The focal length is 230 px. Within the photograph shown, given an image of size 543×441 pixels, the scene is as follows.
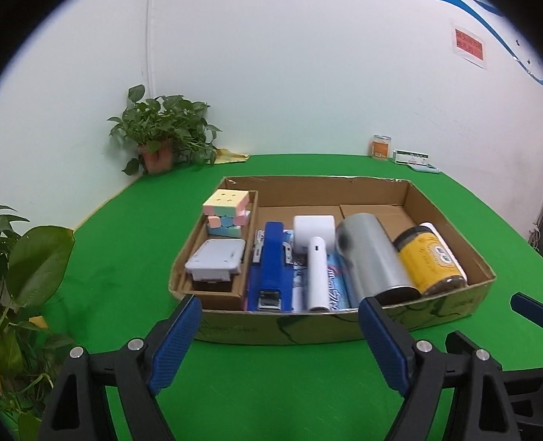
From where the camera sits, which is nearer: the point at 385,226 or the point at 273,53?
the point at 385,226

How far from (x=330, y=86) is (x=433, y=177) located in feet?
1.83

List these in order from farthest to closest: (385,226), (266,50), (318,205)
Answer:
(266,50)
(318,205)
(385,226)

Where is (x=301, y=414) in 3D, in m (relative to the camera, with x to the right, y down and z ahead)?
(0.028, 0.192, 0.166)

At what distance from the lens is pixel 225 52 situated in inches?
28.77

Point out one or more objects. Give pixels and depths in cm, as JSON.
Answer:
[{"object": "yellow jar", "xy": [432, 259], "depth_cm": 22.6}, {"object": "pastel puzzle cube", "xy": [226, 207], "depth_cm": 32.5}, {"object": "shallow cardboard box", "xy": [445, 313], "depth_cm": 21.3}, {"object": "small white box", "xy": [413, 159], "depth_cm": 83.5}, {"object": "orange-labelled jar", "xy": [381, 146], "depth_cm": 85.9}, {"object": "blue stapler", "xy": [270, 263], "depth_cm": 28.0}]

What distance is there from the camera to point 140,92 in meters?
0.71

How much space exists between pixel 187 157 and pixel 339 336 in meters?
0.91

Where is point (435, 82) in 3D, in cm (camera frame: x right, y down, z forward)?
(75.0, -66.1, 71.1)

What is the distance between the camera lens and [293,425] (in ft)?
0.51

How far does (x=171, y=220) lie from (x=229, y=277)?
32.9cm

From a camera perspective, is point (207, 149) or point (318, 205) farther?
point (207, 149)

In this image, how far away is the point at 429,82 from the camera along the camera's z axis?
719 mm

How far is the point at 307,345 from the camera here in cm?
24.0

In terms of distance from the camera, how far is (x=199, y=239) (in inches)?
12.50

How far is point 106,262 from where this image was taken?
378 mm

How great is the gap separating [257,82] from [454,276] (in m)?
0.91

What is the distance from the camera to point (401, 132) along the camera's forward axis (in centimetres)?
86.6
